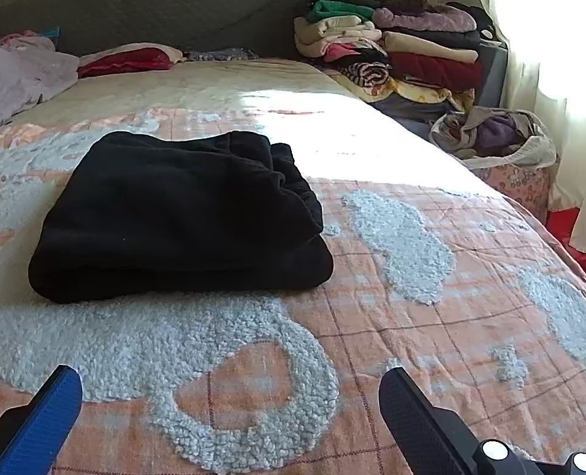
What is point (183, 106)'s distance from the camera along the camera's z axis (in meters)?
0.761

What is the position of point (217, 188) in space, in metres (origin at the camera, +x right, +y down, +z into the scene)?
(-0.051, -0.034, 0.251)

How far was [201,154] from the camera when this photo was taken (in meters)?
0.293

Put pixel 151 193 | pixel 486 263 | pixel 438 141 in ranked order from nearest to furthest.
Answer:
pixel 151 193 → pixel 486 263 → pixel 438 141

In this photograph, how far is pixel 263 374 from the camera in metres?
0.188

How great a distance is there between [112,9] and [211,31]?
59.4 centimetres

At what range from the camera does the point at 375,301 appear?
0.244 metres

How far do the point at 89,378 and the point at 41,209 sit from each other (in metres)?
0.245

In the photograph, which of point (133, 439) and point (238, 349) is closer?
point (133, 439)

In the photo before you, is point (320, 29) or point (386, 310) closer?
point (386, 310)

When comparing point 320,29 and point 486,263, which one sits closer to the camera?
point 486,263

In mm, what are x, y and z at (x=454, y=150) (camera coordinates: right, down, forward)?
(653, -349, 1353)

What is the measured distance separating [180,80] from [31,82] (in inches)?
19.12

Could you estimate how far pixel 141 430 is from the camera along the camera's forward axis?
15.0 cm

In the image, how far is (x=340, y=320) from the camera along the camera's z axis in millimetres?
225

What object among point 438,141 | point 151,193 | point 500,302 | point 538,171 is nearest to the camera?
point 151,193

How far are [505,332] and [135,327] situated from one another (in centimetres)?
25.3

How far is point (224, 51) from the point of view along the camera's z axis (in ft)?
5.878

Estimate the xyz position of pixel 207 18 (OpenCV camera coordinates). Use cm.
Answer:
(-41.8, -122.7, 175.6)

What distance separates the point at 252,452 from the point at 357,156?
0.431 m

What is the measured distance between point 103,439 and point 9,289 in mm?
151

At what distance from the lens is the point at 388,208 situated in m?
0.370

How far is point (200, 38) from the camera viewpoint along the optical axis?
1791 mm
